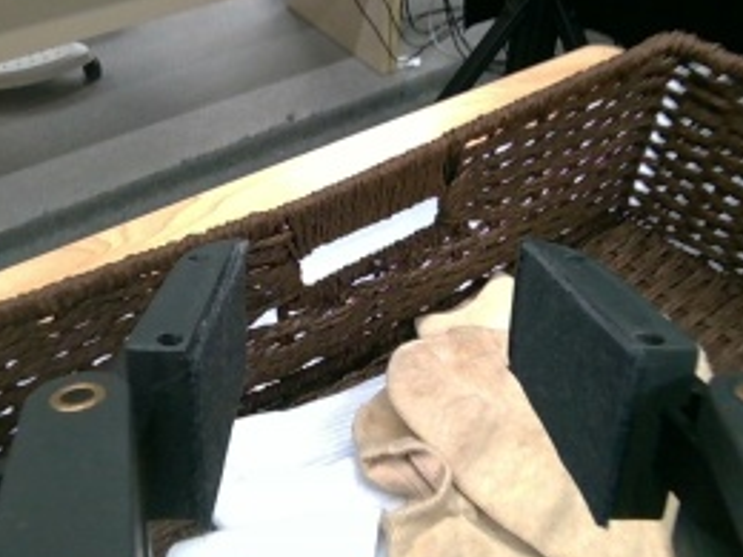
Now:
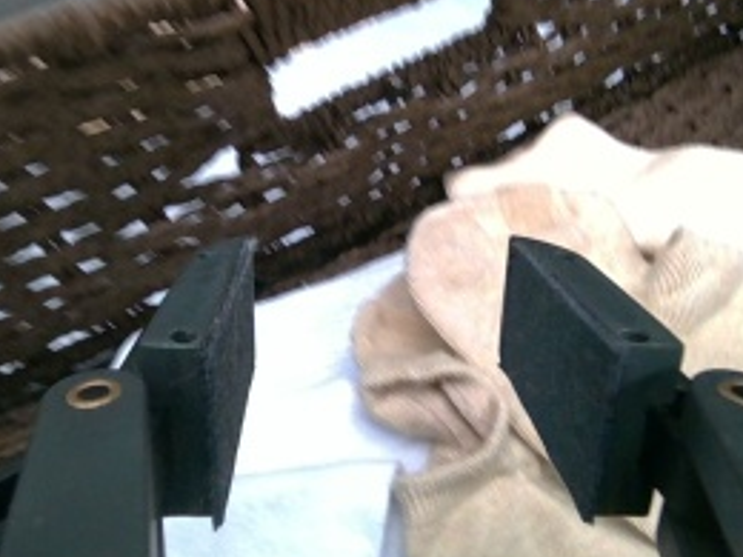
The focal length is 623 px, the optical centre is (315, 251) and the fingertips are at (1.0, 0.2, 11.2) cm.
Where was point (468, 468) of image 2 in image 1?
[426, 507]
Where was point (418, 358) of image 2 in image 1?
[395, 440]
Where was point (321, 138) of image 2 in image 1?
[330, 299]
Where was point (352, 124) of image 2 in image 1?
[351, 289]
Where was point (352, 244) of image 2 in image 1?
[352, 368]
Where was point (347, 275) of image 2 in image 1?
[348, 390]
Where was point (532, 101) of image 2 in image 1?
[474, 267]
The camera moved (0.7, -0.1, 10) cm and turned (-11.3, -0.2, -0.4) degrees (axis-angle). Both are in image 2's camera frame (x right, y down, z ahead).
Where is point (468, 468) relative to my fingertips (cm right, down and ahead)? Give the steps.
Match in image 1: (426, 507)
Lens distortion: small
With the camera's turn undone = (426, 507) rotated by (11.3, 0.2, 0.4) degrees = (420, 373)
Disparity in y = 373 − 468 = -95 px
Pixels from centre = 373 − 251 = 122 px
Depth = (focal length × move down − pixels from centre × move ahead) / disparity = (623 × (-0.1) − 122 × 10) / (-95) = (-62.3 − 1220) / (-95) = -1282.3 / (-95) = 13.5 cm
Right of the camera = (x − centre x) × depth / focal length = (468 − 315) × 13.5 / 623 = 3.3 cm
Down from the camera = (y − centre y) × depth / focal length = (468 − 251) × 13.5 / 623 = 4.7 cm
Offset = (right, down, depth) − fingertips = (3.3, 4.7, 13.5) − (1.0, 0.2, 11.2) = (2.3, 4.5, 2.3) cm
If I closed now, would that point be between the fingertips? no
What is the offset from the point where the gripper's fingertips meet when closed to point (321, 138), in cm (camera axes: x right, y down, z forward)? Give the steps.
Match in image 1: (330, 299)
Lens distortion: small
With the camera's turn undone = (330, 299) rotated by (11.3, 0.2, 0.4) degrees = (332, 176)
Disparity in y = 176 − 138 = 38 px
Pixels from centre = 176 − 251 = -75 px
Depth = (focal length × move down − pixels from centre × move ahead) / disparity = (623 × (-0.1) − (-75) × 10) / 38 = (-62.3 − (-750)) / 38 = 687.7 / 38 = 18.1 cm
Right of the camera = (x − centre x) × depth / focal length = (321 − 315) × 18.1 / 623 = 0.2 cm
Down from the camera = (y − centre y) × depth / focal length = (138 − 251) × 18.1 / 623 = -3.3 cm
Offset = (right, down, depth) − fingertips = (0.2, -3.3, 18.1) − (1.0, 0.2, 11.2) = (-0.8, -3.5, 6.9) cm
If I closed now, would that point be between the fingertips? no
